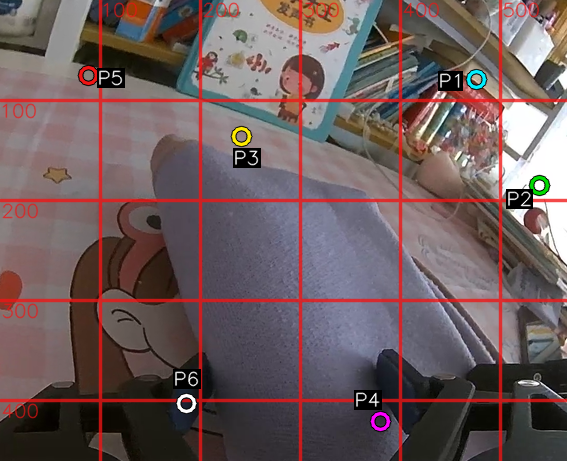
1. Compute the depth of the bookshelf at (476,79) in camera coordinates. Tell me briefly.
Depth: 71.3 cm.
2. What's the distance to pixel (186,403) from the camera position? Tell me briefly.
Approximately 9.8 cm.
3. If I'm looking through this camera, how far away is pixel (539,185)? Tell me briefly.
78.3 cm or so.
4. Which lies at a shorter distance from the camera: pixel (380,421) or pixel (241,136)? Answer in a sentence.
I'd say pixel (380,421).
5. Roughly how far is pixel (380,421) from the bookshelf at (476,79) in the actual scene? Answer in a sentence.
My estimate is 80.6 cm.
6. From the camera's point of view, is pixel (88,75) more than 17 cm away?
Yes
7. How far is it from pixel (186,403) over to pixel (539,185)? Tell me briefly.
roughly 95.5 cm
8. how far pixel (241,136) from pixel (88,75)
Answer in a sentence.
They're about 21.0 cm apart.
